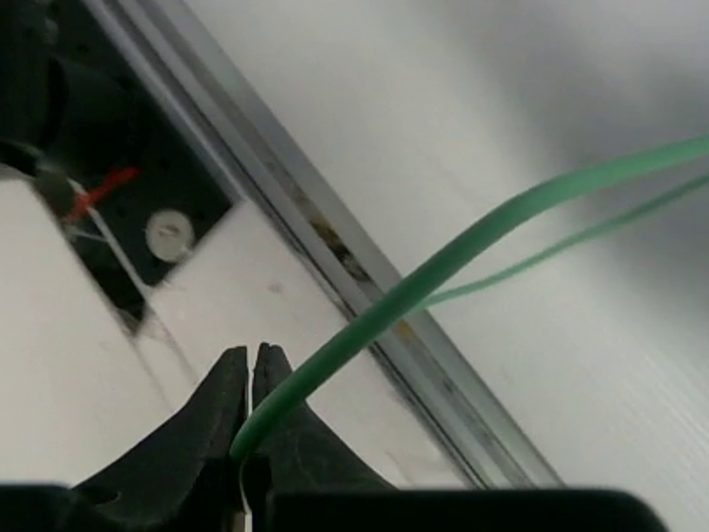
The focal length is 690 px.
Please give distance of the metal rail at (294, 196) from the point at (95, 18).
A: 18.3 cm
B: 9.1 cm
A

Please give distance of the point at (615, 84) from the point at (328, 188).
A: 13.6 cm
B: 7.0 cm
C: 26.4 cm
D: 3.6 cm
A

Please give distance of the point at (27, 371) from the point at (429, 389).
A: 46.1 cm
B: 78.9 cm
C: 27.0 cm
C

